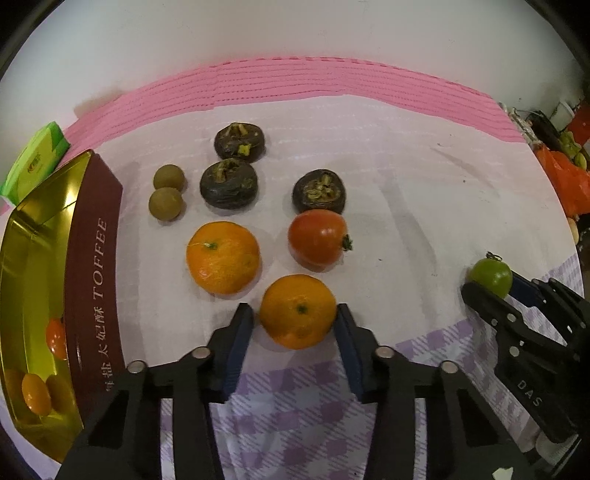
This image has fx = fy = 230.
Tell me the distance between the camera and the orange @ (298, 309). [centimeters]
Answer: 10.2 centimeters
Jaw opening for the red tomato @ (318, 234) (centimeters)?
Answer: 3.2 centimeters
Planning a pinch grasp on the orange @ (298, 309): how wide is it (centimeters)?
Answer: 3.7 centimeters
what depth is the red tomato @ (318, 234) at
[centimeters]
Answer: 11.7 centimeters
